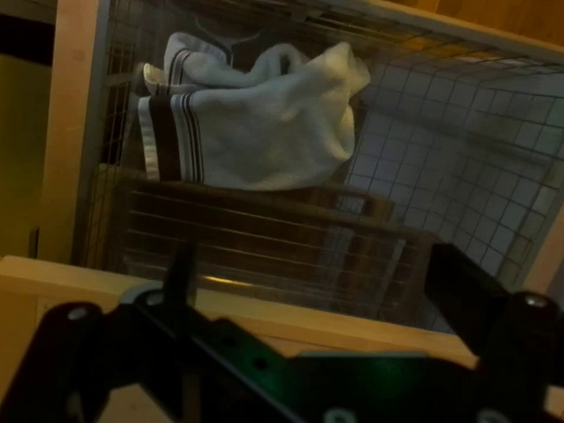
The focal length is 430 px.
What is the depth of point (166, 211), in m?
0.690
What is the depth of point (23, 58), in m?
0.837
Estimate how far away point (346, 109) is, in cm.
56.6
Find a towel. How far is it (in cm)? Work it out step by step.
Position in the image: (245, 130)
Opposite edges: (138, 107), (353, 119)
Size in the image = √((353 − 138)² + (119 − 107)²) = 215 px
Actual size ≈ 28.3 cm
Depth = focal length × actual size ÷ size in the image = 430 × 28.3 ÷ 215 = 56.6 cm
